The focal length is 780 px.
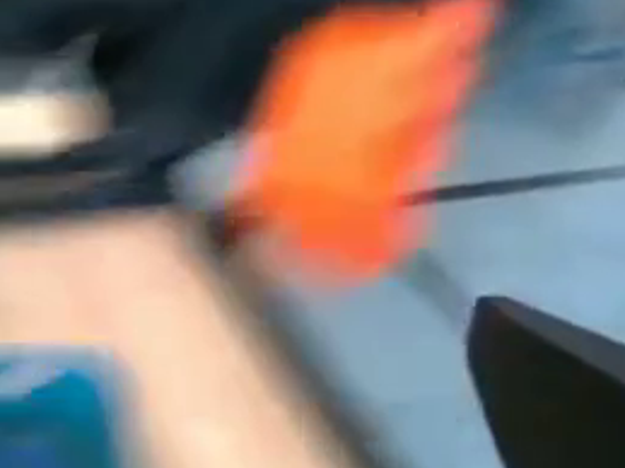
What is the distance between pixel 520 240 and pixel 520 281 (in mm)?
233

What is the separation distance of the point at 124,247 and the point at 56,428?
20.2 centimetres

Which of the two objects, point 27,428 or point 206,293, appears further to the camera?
point 206,293

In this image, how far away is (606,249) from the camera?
2.745 m

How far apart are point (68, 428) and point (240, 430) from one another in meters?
0.118

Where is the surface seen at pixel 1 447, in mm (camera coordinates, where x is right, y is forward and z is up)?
(-172, 413, -120)

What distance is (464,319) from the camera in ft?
7.130

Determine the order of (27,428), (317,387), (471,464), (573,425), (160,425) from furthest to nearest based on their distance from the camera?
1. (471,464)
2. (317,387)
3. (160,425)
4. (27,428)
5. (573,425)

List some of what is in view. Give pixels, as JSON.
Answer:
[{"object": "block", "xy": [355, 124]}]

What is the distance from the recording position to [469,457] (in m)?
1.781

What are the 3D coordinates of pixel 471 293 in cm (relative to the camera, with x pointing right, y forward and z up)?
(42.1, 228.9, -16.1)

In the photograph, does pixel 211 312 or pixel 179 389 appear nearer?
pixel 179 389

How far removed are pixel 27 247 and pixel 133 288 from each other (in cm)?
8.9

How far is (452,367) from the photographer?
6.565ft

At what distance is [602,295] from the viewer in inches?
98.77

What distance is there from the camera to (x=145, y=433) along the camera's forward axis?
1.588ft

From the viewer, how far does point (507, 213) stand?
107.67 inches

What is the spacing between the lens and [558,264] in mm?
2561
